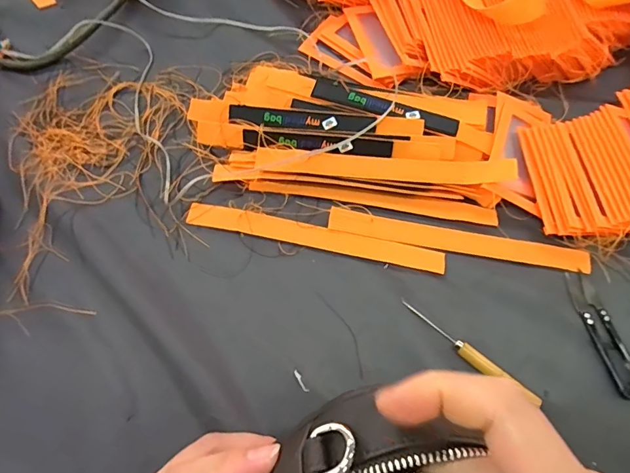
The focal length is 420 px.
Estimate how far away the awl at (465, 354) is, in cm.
32.5
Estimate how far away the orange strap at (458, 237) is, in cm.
36.0
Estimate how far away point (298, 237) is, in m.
0.363
